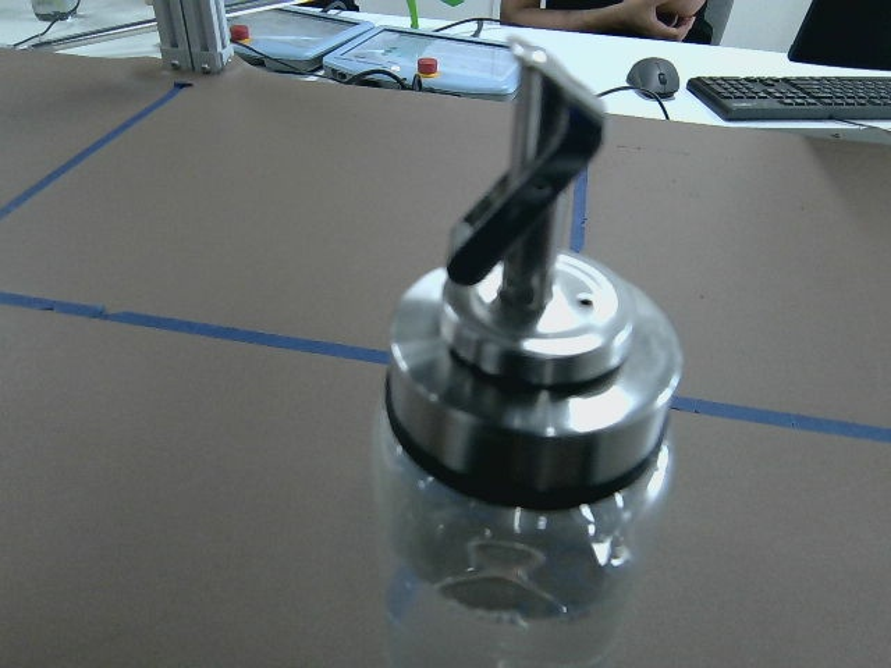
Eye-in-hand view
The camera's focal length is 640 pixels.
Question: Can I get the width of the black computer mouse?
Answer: 3.1 inches.

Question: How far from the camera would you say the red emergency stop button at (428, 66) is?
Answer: 35.4 inches.

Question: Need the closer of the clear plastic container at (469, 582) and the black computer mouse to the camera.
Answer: The clear plastic container.

